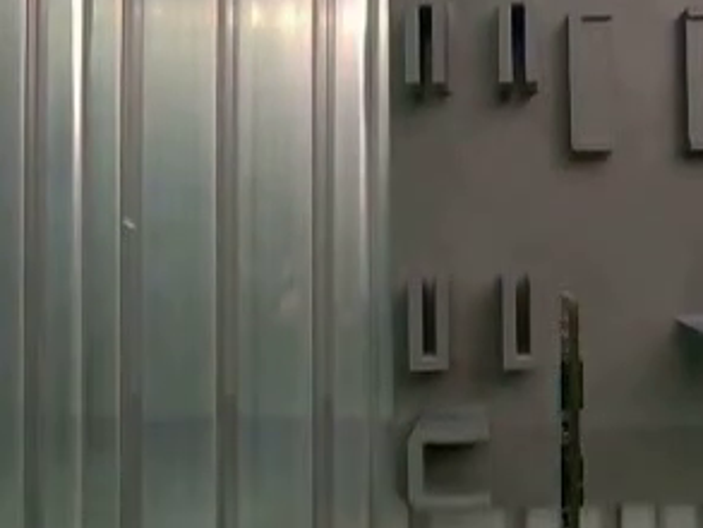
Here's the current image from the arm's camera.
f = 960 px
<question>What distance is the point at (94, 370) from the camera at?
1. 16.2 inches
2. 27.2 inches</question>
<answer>1</answer>
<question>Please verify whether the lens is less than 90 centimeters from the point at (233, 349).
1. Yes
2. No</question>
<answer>1</answer>
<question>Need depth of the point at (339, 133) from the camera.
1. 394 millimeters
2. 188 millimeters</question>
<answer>1</answer>
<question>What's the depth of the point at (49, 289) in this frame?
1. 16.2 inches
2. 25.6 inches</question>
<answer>1</answer>
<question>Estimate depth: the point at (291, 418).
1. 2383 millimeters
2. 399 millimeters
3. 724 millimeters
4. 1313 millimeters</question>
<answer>2</answer>
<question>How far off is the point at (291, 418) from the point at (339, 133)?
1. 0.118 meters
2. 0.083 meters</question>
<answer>1</answer>
